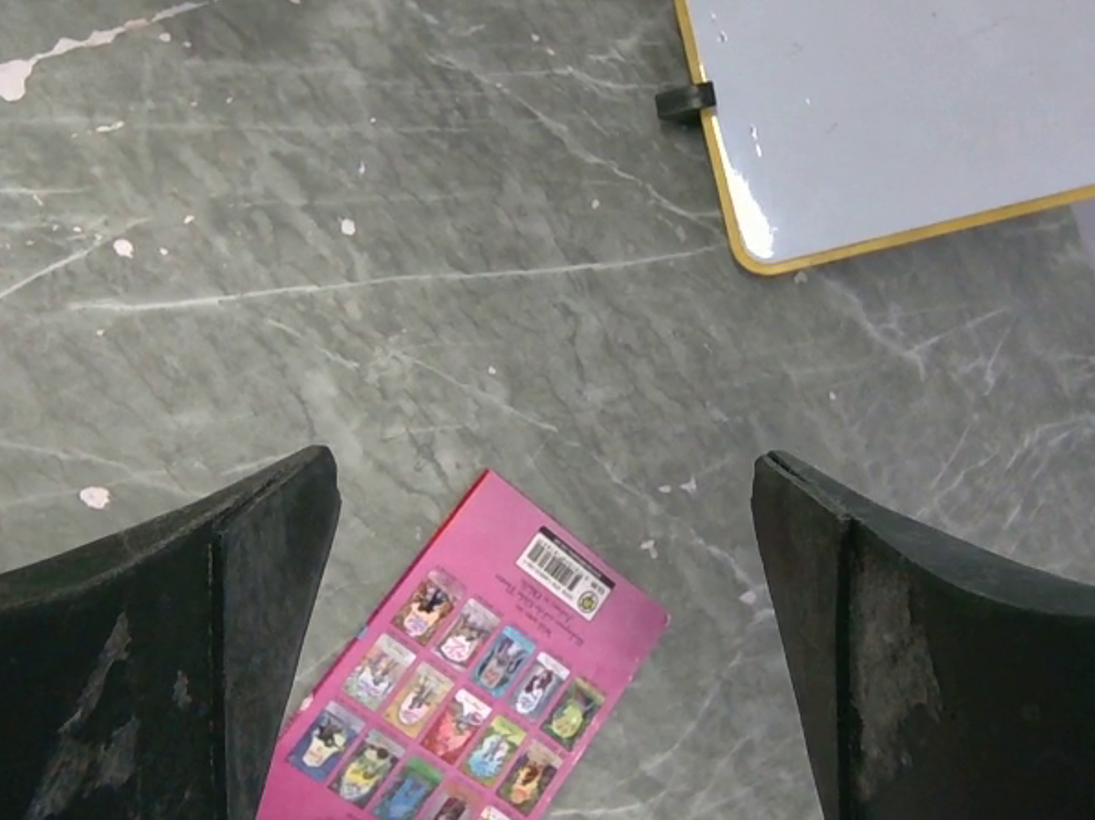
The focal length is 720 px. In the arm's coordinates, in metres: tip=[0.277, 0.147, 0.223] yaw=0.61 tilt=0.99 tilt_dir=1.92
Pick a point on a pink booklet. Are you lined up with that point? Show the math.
Pink booklet: at (458, 711)
Spot straight below the gripper: (404, 431)
Error right in the picture ≈ 0.027 m
Error up in the picture ≈ -0.135 m
Picture right, in the arm's axes = (cos(yaw), sin(yaw)) = (cos(0.61), sin(0.61)) = (0.820, 0.573)
Picture up, in the arm's axes = (-sin(yaw), cos(yaw)) = (-0.573, 0.820)
Move = error right × picture right + error up × picture up = 0.027 × (0.820, 0.573) + (-0.135) × (-0.573, 0.820) = (0.099, -0.095) m
Target = tip + move = (0.277, 0.147) + (0.099, -0.095) = (0.376, 0.052) m
Length of the move = √(0.099² + (-0.095)²) = 0.137 m
Lined up (within 0.02 m)? 0.137 ≥ 0.02, so no
